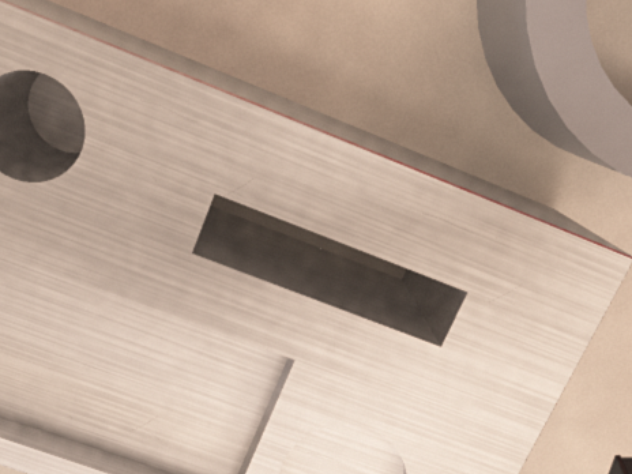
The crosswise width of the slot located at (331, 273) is 1.6 centimetres.
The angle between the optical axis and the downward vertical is 14 deg.
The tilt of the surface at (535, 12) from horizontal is 0 deg.
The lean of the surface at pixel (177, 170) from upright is 90 deg.
